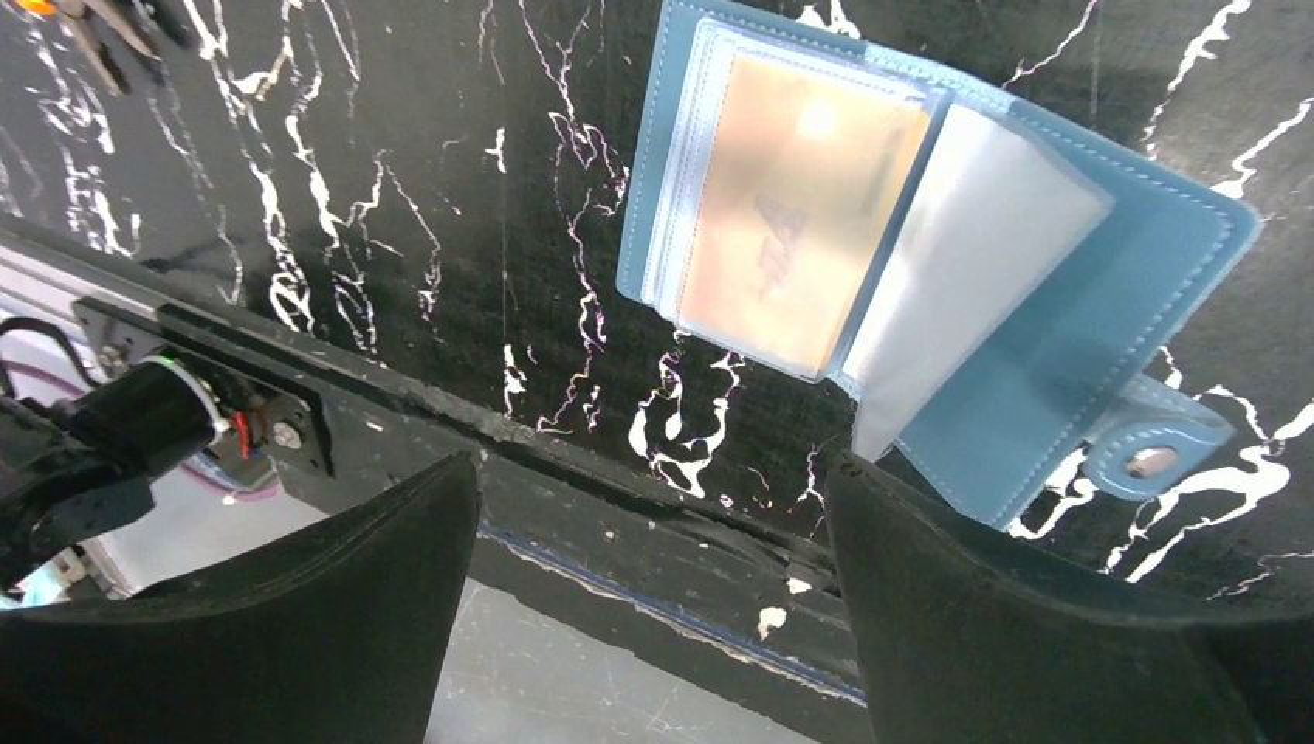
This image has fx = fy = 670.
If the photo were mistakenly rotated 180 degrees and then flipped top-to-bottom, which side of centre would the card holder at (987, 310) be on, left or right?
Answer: left
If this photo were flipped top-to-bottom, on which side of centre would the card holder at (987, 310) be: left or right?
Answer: right
